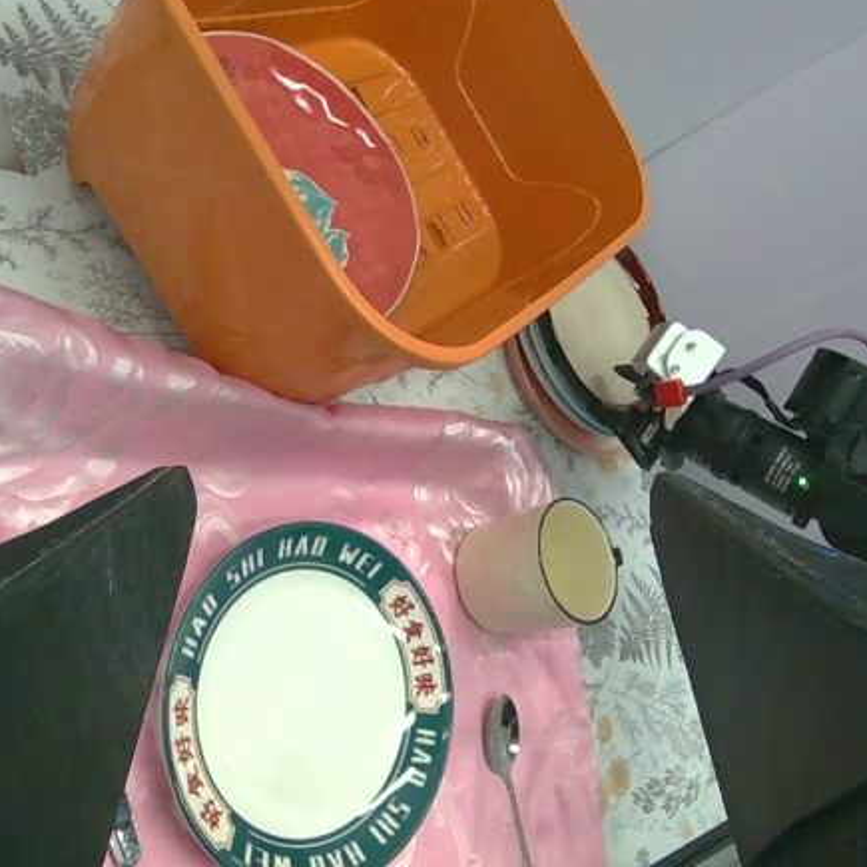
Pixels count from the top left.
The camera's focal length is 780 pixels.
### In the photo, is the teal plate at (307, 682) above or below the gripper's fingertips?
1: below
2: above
1

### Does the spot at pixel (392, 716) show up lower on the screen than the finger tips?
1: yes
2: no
1

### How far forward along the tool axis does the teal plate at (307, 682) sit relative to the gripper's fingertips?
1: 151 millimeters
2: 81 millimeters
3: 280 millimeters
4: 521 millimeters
2

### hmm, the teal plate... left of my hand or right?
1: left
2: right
1

